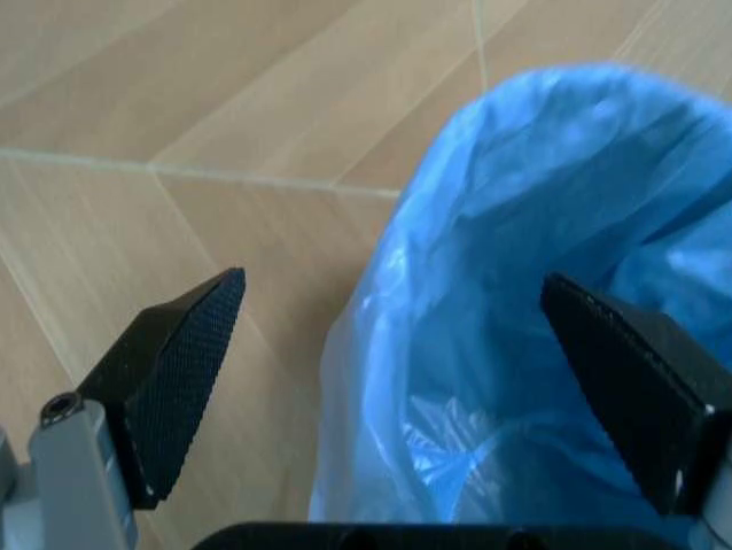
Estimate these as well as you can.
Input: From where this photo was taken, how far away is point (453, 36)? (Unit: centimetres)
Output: 52.9 centimetres
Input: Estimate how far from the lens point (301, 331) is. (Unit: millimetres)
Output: 366 millimetres
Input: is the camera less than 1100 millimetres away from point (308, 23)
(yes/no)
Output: yes
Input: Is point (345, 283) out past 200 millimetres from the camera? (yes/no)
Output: yes
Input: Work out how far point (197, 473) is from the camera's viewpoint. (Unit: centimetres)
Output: 31.5 centimetres
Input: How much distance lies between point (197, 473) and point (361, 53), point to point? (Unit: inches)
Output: 16.4 inches
